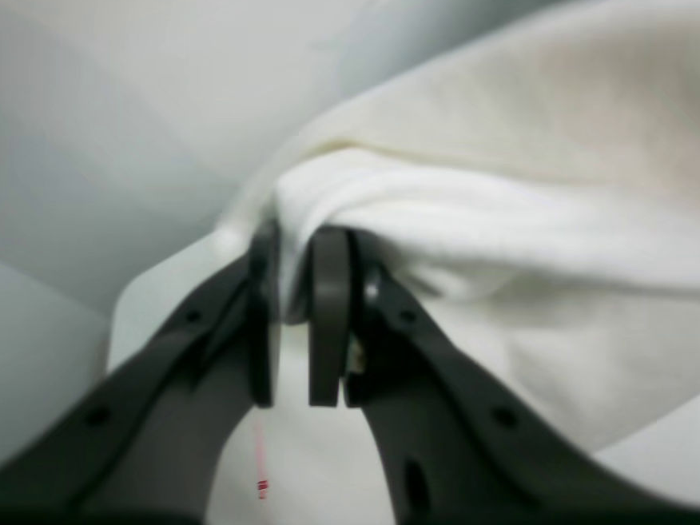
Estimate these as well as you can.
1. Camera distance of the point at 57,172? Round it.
approx. 56 cm
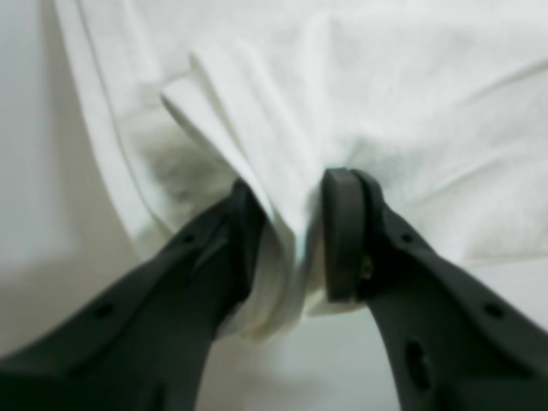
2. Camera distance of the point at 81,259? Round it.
approx. 13 cm
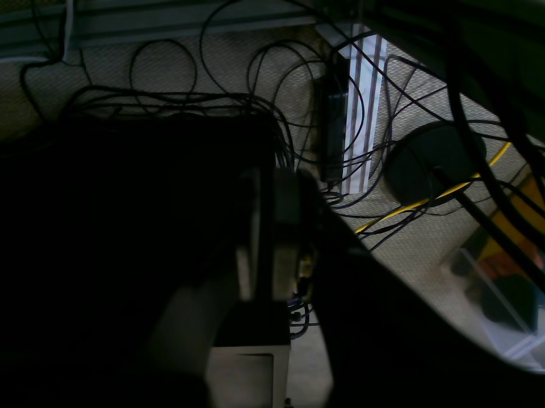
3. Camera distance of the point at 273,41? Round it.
approx. 57 cm
